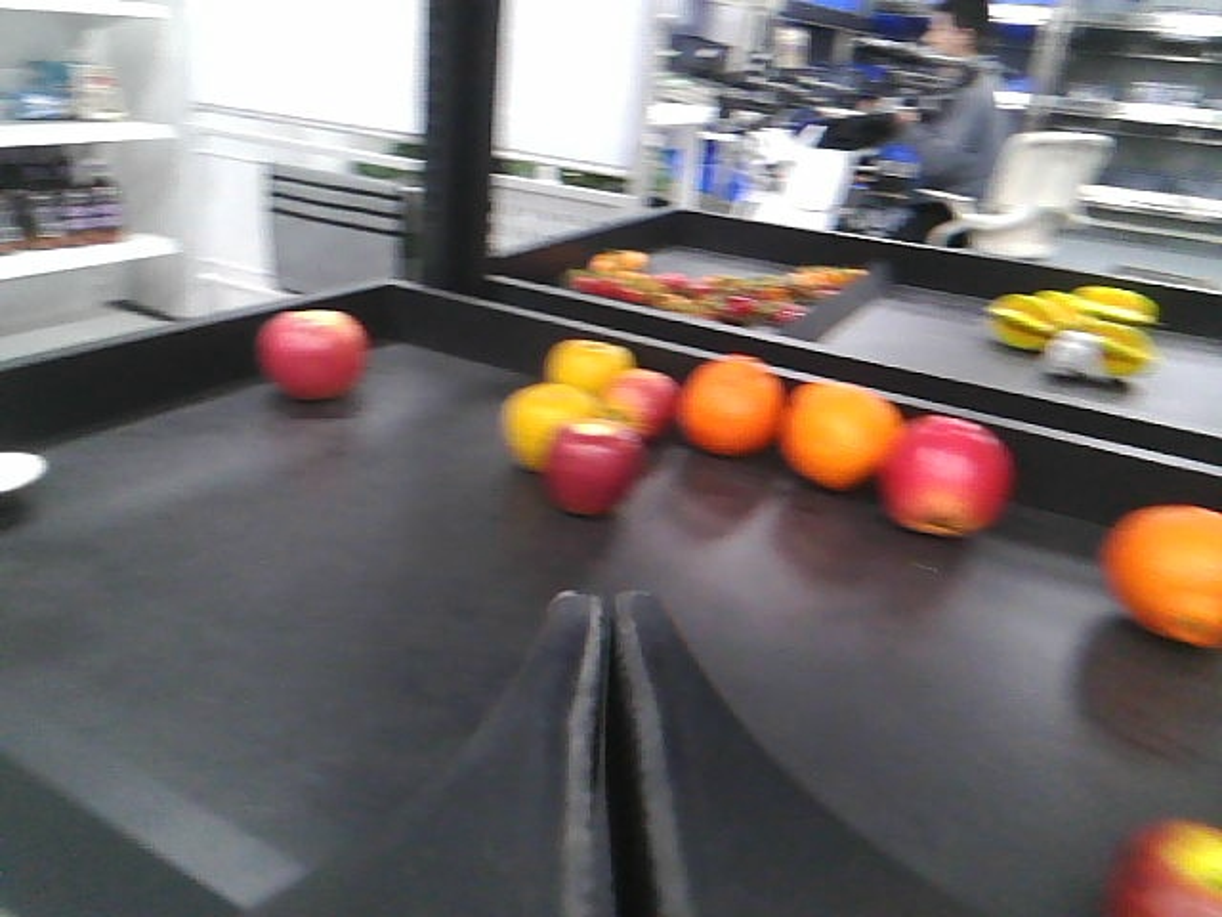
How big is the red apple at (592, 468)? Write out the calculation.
Actual size: about 7.9 cm
Edges: (578, 513), (609, 420)
Apparent size = sqrt((609 - 578)^2 + (513 - 420)^2) = 98 px
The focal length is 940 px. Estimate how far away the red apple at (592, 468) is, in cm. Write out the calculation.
Depth = focal length * actual size / apparent size = 940 * 7.9 / 98 = 75.8 cm
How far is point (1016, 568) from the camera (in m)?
0.753
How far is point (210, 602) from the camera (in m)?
0.613
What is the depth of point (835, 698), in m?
0.576
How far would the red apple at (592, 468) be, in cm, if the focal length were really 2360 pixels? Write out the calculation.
Depth = focal length * actual size / apparent size = 2360 * 7.9 / 98 = 190.2 cm
